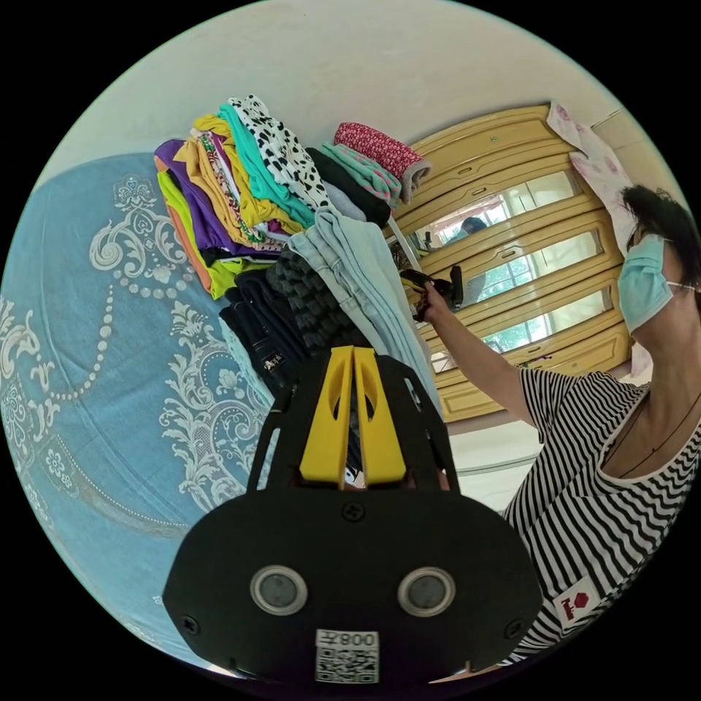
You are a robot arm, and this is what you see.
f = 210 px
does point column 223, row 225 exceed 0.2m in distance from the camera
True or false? True.
